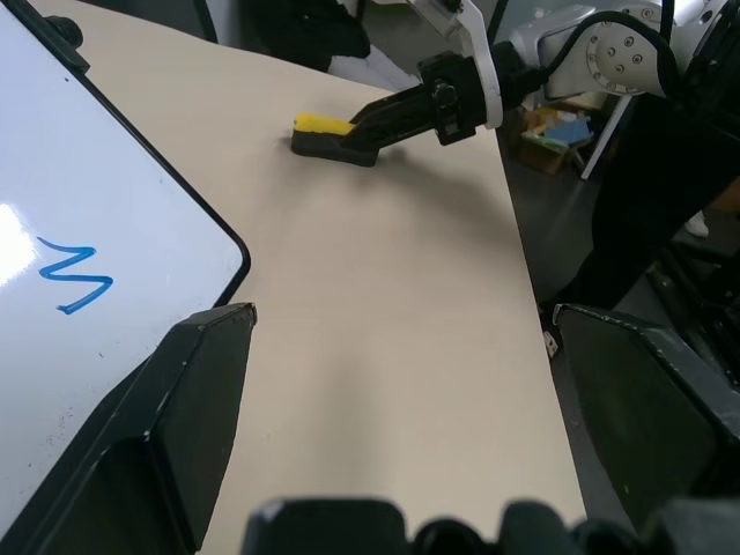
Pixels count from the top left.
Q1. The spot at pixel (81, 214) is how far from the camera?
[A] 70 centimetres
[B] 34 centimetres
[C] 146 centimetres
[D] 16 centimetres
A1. D

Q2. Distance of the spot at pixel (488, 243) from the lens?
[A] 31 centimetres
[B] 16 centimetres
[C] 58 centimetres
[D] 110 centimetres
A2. A

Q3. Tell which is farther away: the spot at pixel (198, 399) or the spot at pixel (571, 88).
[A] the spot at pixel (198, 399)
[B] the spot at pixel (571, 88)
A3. B

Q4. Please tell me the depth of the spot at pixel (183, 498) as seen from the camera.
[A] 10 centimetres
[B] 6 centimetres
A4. B

